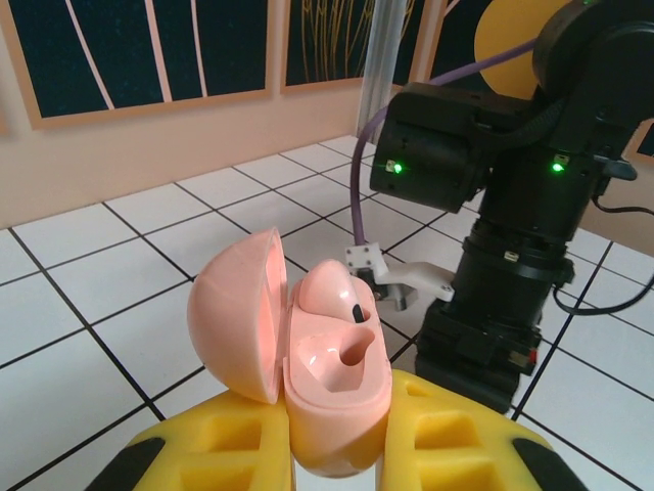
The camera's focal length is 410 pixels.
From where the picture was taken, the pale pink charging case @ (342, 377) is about 7.9 centimetres away.
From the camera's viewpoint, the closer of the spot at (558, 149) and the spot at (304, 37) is the spot at (558, 149).
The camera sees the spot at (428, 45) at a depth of 72.4 centimetres.
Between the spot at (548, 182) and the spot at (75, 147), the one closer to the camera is the spot at (548, 182).
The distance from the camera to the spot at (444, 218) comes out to 57.5 centimetres.
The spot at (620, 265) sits 52.3 centimetres from the camera.
